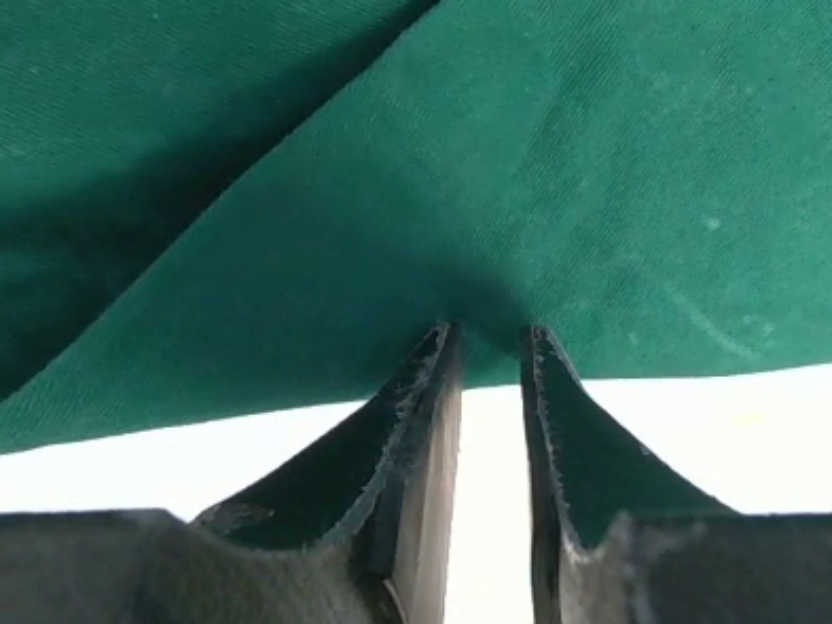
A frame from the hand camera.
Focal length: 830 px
What is the projected distance from the fingertips to the green cloth near x=794, y=58 along the approach direction? Reply in plain English.
=> The along-axis distance from the fingertips to the green cloth near x=794, y=58 works out to 23 mm.
Relative to where the hand is now, is the green cloth near x=794, y=58 left or right? Reply in plain English.
=> To reach the green cloth near x=794, y=58, the hand has to go right.
